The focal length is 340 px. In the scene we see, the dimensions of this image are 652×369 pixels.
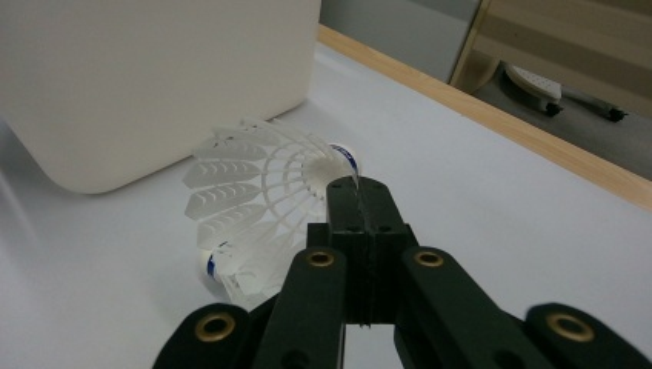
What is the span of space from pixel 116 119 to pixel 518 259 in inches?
11.69

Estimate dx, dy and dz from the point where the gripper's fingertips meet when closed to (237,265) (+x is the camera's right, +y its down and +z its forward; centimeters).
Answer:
(-4.7, 2.8, 3.2)

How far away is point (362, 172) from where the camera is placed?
0.969 feet

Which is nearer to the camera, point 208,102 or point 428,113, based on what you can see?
point 208,102

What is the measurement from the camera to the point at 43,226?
224 millimetres

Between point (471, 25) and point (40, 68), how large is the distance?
140.1cm

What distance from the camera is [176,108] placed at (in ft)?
0.79

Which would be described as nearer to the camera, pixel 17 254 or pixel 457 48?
pixel 17 254

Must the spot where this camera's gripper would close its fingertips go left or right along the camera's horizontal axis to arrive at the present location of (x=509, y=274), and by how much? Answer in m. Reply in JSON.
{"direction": "right", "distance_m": 0.123}

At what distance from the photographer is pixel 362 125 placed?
0.35 metres

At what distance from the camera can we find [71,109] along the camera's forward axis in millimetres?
192

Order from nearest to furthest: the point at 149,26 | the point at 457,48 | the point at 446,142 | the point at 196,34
the point at 149,26 → the point at 196,34 → the point at 446,142 → the point at 457,48

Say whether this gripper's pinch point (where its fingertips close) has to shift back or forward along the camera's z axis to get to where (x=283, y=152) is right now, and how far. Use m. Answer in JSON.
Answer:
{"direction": "forward", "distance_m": 0.037}

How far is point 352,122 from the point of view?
34.9 centimetres

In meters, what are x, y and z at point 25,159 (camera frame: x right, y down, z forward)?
(-0.239, -0.020, 0.264)

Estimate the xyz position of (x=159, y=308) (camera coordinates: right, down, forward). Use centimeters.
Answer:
(-9.8, 7.3, 19.5)

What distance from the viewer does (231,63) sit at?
0.827 feet

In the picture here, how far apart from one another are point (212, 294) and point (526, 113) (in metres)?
1.81

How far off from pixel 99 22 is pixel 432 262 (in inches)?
7.92

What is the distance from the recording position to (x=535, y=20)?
3.721 feet

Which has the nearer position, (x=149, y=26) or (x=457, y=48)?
(x=149, y=26)

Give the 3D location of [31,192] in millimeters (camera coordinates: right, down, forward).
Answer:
(-215, 6, 242)

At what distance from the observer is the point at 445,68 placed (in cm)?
139.3

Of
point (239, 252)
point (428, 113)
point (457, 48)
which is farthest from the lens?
point (457, 48)

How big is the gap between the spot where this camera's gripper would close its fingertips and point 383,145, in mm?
226

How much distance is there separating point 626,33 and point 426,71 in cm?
64.6

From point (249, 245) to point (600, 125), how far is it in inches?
80.50
